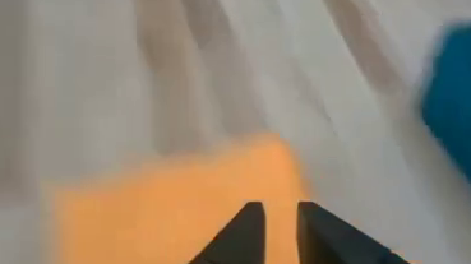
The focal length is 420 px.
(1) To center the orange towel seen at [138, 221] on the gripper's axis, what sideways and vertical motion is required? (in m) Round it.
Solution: 0.08 m left, 0.08 m down.
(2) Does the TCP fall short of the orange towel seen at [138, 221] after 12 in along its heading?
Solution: No.
